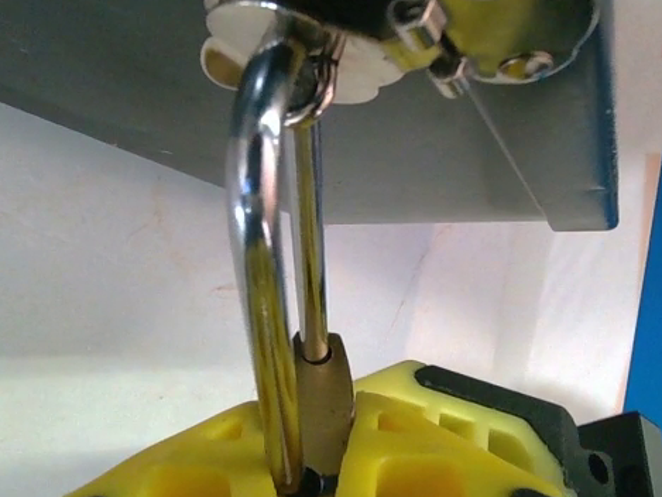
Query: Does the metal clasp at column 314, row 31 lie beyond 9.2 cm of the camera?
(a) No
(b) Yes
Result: a
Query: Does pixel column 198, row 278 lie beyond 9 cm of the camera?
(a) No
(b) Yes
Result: b
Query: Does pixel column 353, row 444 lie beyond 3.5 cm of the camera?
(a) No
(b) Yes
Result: b
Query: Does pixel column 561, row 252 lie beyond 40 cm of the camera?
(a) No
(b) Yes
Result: b
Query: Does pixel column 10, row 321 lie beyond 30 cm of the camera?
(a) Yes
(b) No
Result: b
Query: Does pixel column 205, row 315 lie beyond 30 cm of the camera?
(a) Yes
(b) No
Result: b
